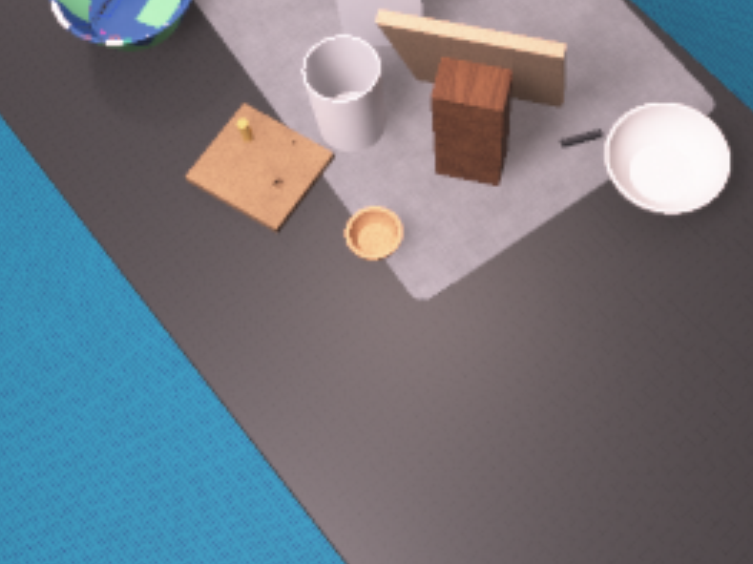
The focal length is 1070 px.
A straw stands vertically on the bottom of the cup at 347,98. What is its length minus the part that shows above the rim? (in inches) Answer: 4 in
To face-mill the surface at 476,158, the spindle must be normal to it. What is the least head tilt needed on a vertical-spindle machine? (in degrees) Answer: 90°
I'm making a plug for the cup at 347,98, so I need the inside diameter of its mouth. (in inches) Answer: 3 in
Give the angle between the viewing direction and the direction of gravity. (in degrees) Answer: 22°
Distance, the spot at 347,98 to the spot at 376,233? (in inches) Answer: 6 in
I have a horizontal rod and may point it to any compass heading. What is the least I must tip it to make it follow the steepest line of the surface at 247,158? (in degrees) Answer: 0°
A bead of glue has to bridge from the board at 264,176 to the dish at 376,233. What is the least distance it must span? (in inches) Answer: 2 in
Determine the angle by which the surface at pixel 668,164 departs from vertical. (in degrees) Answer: 89°
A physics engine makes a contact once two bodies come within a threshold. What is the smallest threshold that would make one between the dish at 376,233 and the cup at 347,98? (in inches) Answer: 3 in
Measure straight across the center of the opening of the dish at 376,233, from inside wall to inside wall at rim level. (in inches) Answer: 2 in
